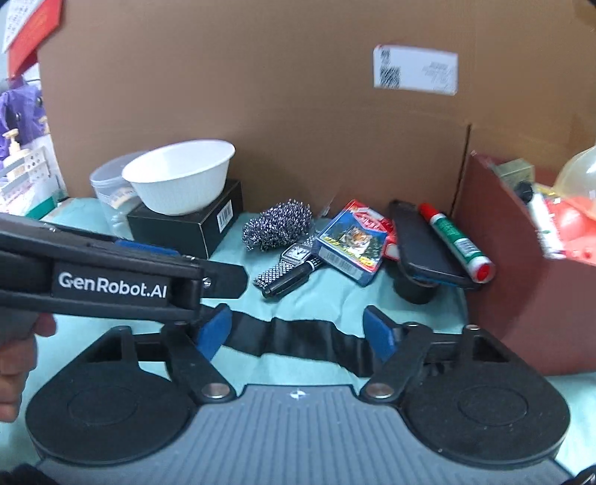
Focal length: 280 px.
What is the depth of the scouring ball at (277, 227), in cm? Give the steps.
Physical span ≈ 6.9 cm
Opposite edges: (244, 243), (311, 211)
Span in the image = sqrt((311 - 244)^2 + (243 - 211)^2) = 74 px
Distance from the camera = focal length * physical span / span in the image = 280 * 6.9 / 74 = 26.1 cm
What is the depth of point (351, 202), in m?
0.273
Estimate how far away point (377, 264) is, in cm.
21.4
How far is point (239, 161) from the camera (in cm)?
28.9
